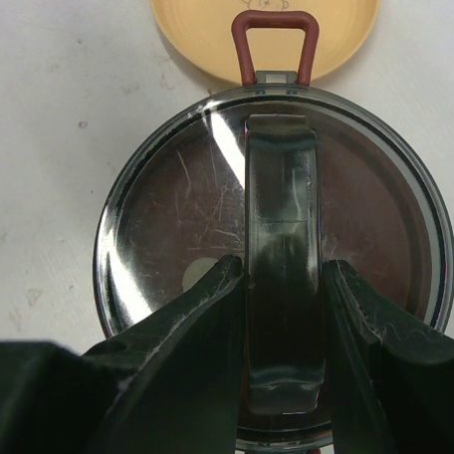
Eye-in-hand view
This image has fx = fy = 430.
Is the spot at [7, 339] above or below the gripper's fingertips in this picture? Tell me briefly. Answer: The spot at [7, 339] appears below the gripper's fingertips in the picture.
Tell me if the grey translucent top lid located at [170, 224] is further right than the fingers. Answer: no
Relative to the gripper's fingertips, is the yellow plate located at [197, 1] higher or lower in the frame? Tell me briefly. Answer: The yellow plate located at [197, 1] is higher in the frame.
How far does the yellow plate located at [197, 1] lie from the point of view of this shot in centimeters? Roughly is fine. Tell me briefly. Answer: Looks like 38 centimeters.
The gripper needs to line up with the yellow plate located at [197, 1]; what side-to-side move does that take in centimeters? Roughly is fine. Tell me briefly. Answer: That's 8 centimeters to the left.
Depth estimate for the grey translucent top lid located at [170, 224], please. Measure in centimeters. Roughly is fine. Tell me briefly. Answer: It's 18 centimeters away.
